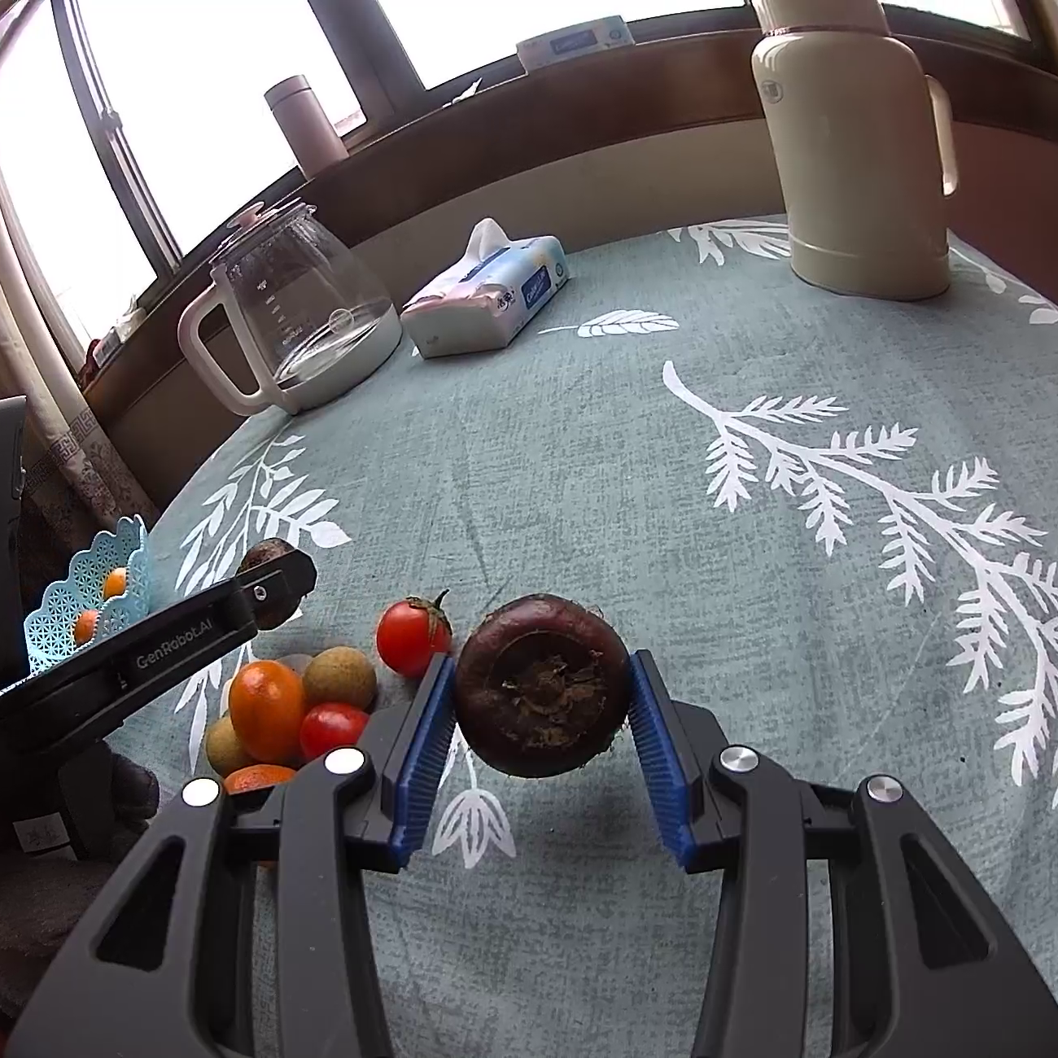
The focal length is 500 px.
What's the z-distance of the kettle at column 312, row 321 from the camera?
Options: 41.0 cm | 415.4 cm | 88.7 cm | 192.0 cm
41.0 cm
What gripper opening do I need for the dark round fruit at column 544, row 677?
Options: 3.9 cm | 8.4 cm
3.9 cm
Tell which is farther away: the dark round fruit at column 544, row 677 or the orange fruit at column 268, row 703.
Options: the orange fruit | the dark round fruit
the orange fruit
